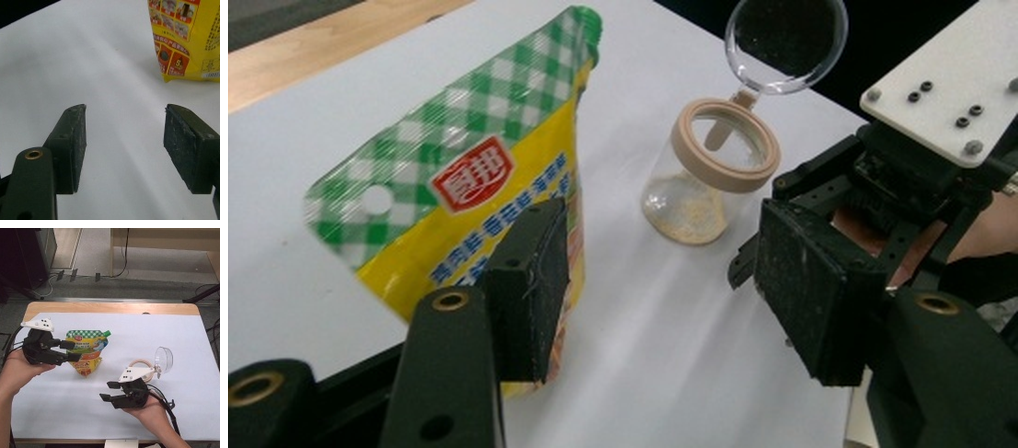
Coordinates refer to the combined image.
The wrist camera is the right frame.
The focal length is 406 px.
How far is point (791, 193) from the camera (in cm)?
24.1
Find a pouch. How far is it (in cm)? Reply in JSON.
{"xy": [471, 176], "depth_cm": 11.7}
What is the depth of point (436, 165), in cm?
10.9
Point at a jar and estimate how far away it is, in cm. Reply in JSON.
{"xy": [705, 183], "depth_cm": 28.1}
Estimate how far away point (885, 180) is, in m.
0.22
